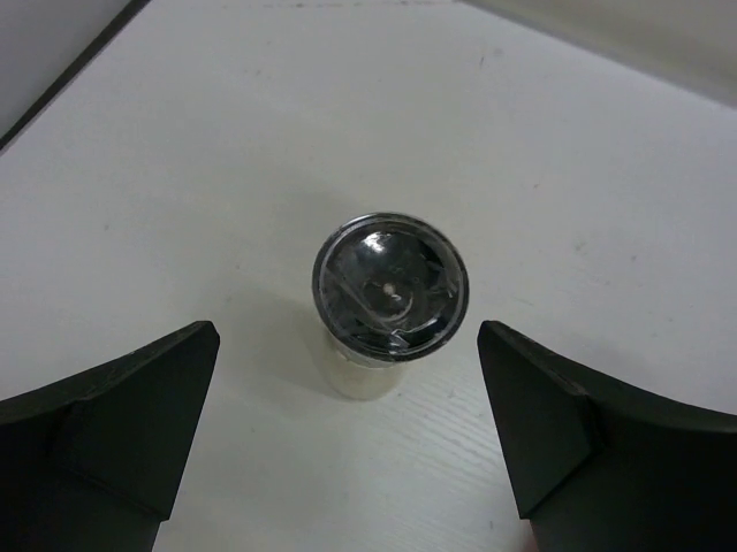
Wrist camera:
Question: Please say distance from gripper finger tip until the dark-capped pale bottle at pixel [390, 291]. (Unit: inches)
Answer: Approximately 1.3 inches.

